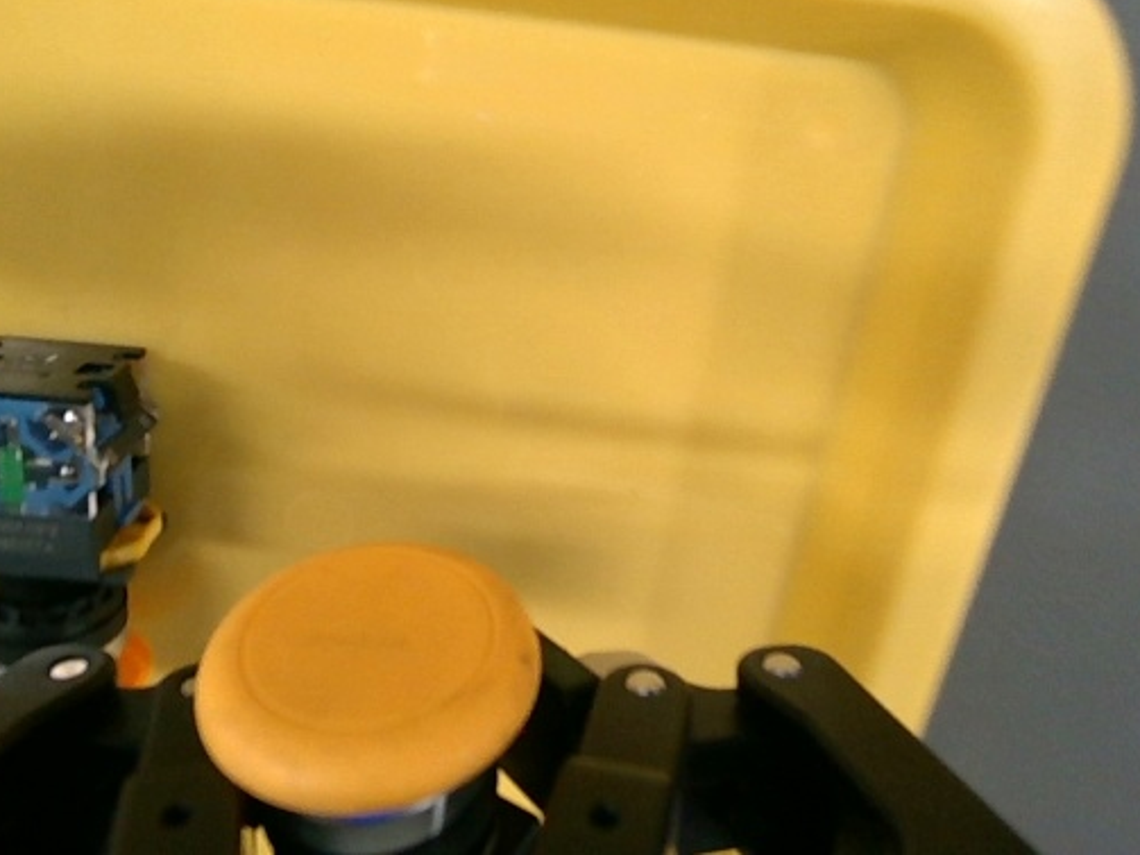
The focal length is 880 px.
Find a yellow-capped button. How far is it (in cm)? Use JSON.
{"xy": [368, 683], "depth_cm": 10.0}
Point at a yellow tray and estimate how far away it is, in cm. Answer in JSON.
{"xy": [599, 230], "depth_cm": 17.9}
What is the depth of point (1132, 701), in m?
0.217
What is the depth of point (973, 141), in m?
0.157
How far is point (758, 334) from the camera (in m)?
0.185
